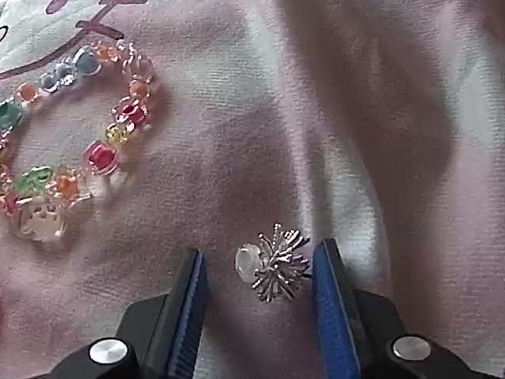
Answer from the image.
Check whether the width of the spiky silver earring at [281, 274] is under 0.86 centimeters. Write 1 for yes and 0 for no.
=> 0
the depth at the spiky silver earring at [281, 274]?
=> About 11.7 centimeters from the camera.
